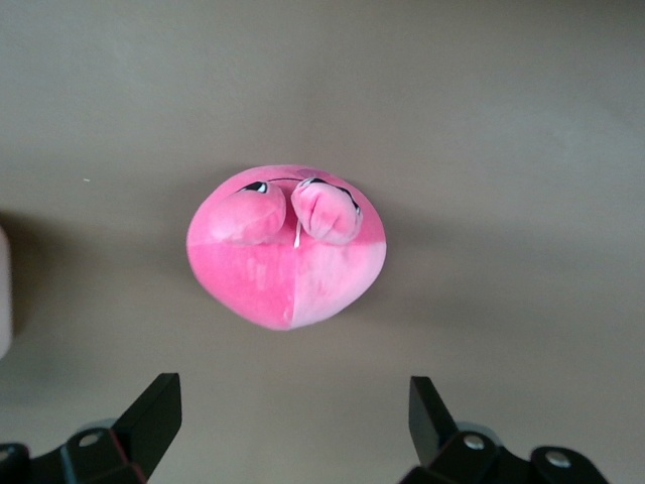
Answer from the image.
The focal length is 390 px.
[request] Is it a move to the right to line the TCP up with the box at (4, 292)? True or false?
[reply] False
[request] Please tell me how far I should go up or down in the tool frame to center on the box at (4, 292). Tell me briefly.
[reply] Move 2.6 cm down.
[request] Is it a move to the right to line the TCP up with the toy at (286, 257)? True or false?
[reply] False
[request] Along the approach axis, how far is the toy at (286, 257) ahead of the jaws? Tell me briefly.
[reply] Around 15.6 cm forward.
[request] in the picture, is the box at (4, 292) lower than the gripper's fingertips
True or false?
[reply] False.
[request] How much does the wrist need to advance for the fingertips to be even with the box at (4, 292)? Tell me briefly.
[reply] 27.0 cm along the approach axis.
